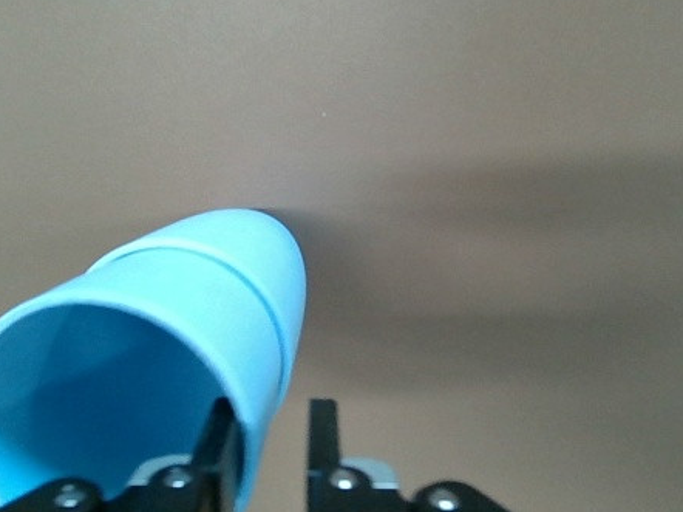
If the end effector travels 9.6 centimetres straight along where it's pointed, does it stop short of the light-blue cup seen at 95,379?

nope

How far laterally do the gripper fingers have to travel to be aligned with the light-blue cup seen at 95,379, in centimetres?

left: 6 centimetres

